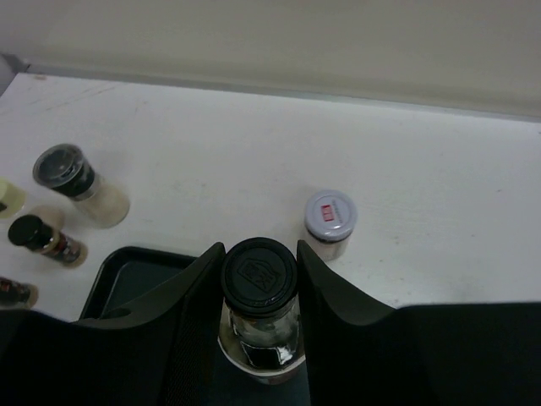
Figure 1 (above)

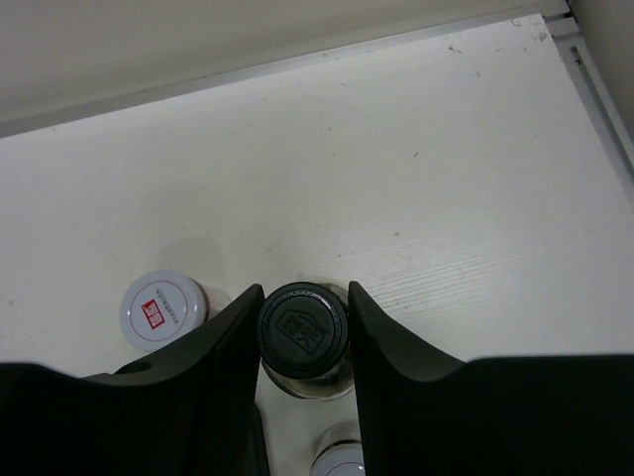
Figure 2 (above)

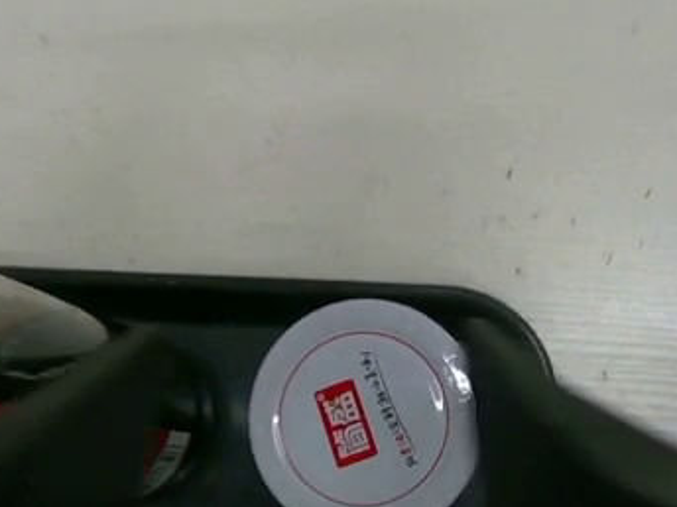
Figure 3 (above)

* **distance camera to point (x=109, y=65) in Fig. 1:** 26.3 inches
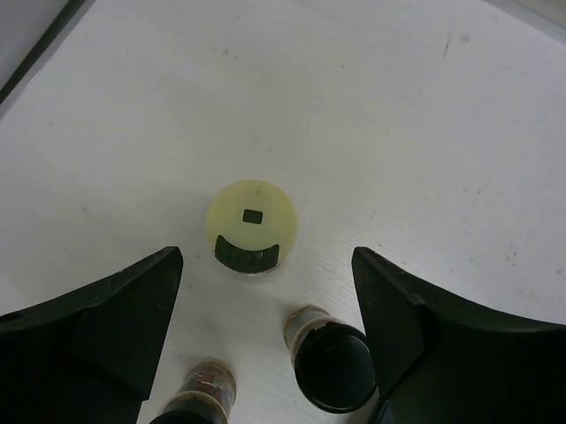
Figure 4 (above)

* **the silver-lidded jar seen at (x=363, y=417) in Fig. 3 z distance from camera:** 7.9 inches
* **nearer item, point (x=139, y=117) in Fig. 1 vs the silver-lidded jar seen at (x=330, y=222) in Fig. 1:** the silver-lidded jar seen at (x=330, y=222) in Fig. 1
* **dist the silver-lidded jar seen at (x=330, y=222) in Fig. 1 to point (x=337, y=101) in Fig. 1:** 11.5 inches
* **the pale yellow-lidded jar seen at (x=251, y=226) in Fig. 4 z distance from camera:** 6.7 inches
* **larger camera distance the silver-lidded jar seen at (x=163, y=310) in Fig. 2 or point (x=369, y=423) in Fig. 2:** the silver-lidded jar seen at (x=163, y=310) in Fig. 2
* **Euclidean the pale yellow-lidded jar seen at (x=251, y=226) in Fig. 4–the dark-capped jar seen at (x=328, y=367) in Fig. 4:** 3.0 inches
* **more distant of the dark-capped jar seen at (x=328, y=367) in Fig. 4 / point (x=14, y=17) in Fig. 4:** point (x=14, y=17) in Fig. 4
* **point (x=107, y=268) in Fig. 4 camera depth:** 10.6 inches
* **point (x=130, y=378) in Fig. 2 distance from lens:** 2.5 inches
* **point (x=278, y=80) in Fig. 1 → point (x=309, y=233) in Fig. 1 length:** 13.5 inches
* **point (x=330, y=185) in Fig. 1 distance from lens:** 20.2 inches
